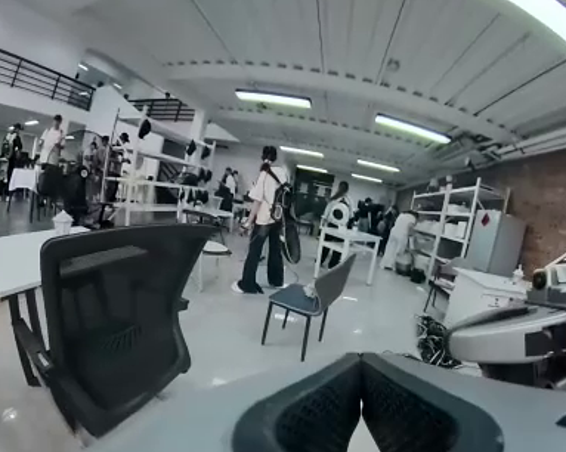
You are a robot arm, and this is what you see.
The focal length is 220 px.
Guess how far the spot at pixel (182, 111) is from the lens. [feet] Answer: 21.7
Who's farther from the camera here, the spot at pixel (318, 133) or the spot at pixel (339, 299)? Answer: spot at pixel (318, 133)
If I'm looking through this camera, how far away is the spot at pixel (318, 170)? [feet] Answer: 16.9
